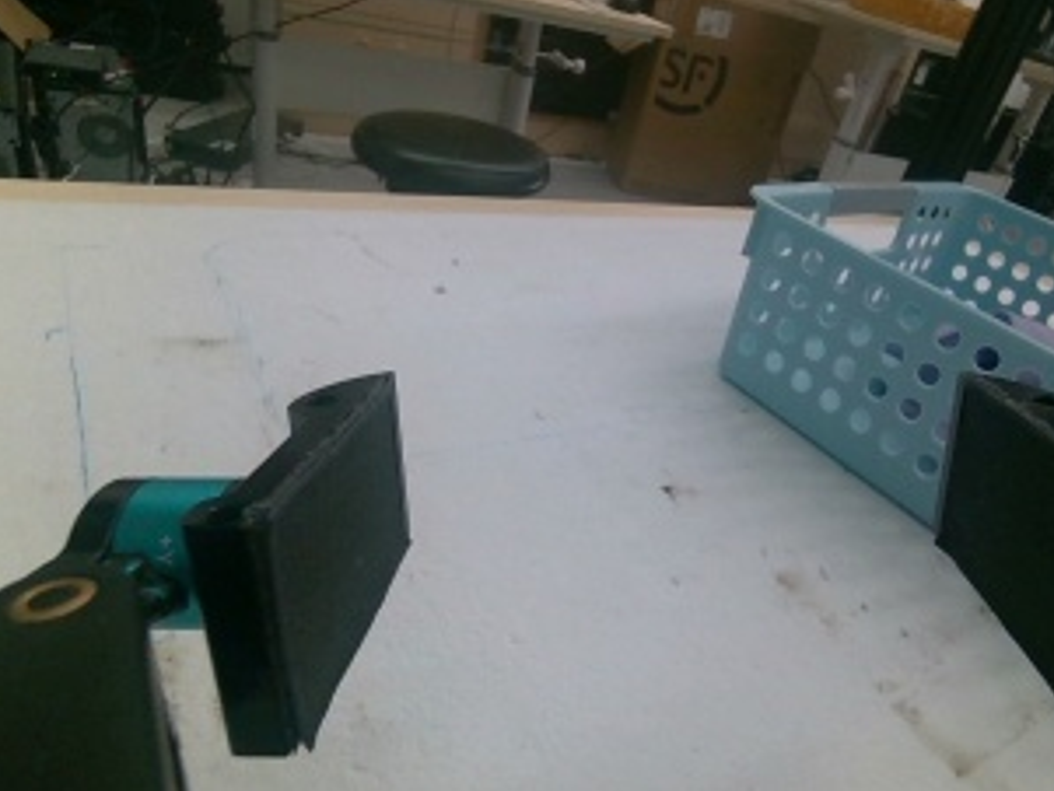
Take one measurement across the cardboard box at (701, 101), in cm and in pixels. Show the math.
True size ≈ 54.9 cm
Edges: (633, 79), (782, 128)
Size in pixels = sqrt((782 - 633)^2 + (128 - 79)^2) = 157 px
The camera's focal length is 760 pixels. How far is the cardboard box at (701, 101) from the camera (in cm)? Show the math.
Depth = focal length * true size / size in pixels = 760 * 54.9 / 157 = 265.8 cm
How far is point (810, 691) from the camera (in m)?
0.210
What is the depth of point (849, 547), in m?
0.268
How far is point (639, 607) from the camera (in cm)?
22.0
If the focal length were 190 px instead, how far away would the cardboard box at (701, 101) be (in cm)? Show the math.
Depth = focal length * true size / size in pixels = 190 * 54.9 / 157 = 66.4 cm
